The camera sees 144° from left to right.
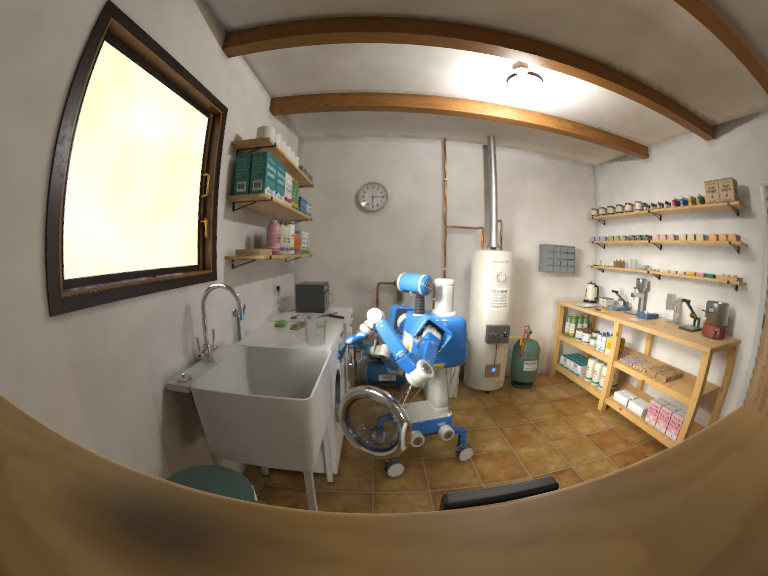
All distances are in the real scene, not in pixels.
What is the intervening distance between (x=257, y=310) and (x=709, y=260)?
3577 mm

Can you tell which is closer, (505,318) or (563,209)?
(505,318)

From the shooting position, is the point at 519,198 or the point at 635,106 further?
the point at 519,198

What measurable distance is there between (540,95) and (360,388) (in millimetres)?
2296

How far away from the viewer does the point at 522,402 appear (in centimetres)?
255.3

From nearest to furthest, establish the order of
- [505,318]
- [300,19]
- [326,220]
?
[300,19]
[505,318]
[326,220]

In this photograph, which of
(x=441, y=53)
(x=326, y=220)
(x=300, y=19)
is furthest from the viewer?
(x=326, y=220)

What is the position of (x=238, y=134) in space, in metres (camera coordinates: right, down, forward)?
(-0.858, -0.905, 1.512)

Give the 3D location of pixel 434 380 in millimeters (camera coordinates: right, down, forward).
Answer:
(318, 583, 1856)

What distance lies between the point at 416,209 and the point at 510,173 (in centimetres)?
113.2

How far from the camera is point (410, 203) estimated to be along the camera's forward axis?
2.970 metres

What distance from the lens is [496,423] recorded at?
223.1 centimetres

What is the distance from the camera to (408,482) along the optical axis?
158.9cm

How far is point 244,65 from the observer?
4.546 ft

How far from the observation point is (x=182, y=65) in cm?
84.0

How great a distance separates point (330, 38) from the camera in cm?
114.5

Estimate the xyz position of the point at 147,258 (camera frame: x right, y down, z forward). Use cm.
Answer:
(-90.7, -11.3, 92.9)

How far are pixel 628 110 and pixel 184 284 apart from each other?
3.066 meters

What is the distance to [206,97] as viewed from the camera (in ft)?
3.544

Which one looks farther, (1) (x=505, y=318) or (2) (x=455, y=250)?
(2) (x=455, y=250)

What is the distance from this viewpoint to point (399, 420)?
1.419 metres

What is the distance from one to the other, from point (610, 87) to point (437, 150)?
6.234 feet

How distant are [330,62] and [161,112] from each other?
1.106m
